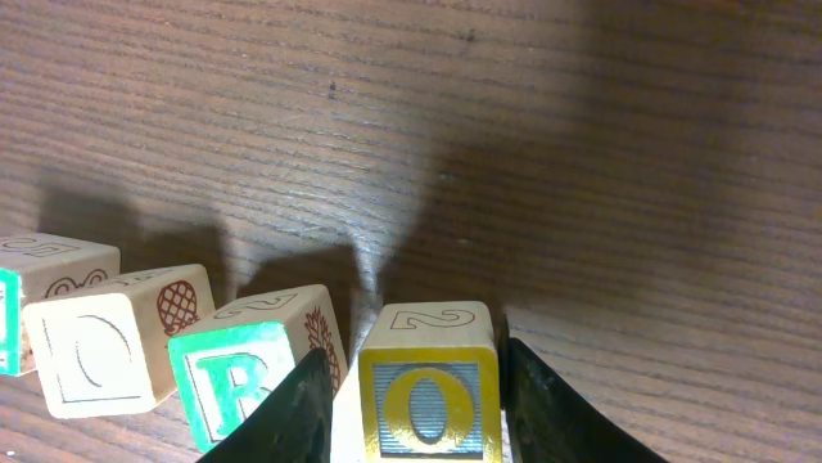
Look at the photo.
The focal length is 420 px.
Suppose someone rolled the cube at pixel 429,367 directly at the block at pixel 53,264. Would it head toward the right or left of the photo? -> left
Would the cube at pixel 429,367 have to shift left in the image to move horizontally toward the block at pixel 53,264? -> yes
